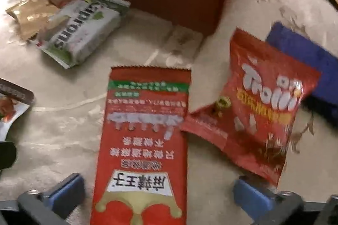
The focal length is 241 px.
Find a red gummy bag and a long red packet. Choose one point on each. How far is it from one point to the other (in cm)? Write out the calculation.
Red gummy bag: at (258, 106), depth ≈ 15.3 cm
Long red packet: at (142, 151), depth ≈ 14.9 cm
Difference across the image ≈ 8.3 cm
Depth difference = 15.3 - 14.9 = 0.4 cm
Distance = √(difference across the image² + depth difference²) = √(8.3² + 0.4²) = 8.3 cm
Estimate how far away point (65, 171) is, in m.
0.151
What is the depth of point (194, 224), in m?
0.139
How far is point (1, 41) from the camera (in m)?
0.203
